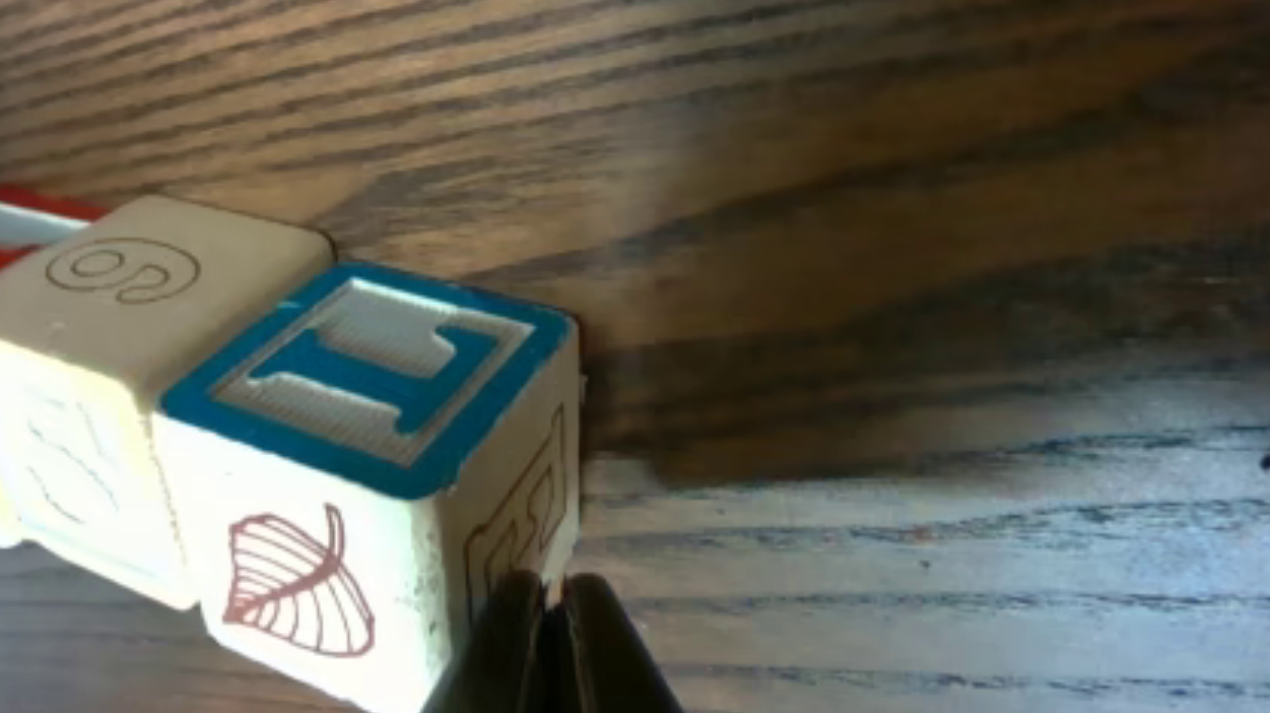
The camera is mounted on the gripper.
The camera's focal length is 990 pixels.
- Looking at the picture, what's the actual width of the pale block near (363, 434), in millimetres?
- About 46 mm.
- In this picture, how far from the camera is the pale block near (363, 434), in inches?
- About 3.3 in.
